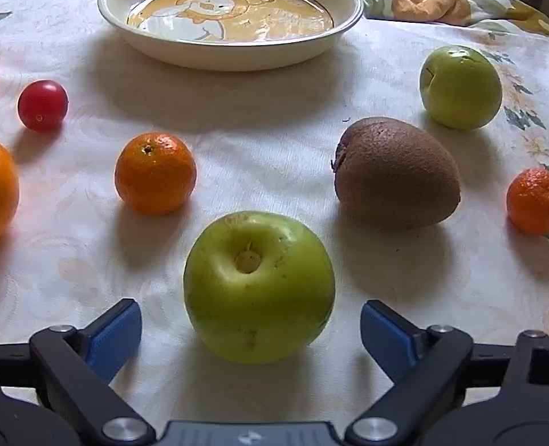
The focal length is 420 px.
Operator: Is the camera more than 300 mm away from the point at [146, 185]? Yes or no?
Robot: no
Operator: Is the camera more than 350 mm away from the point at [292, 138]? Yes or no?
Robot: no
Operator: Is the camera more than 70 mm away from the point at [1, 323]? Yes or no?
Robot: yes
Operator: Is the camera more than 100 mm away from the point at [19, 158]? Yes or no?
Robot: yes
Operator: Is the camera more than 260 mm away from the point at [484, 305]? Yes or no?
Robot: no
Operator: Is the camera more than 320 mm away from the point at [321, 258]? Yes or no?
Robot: no
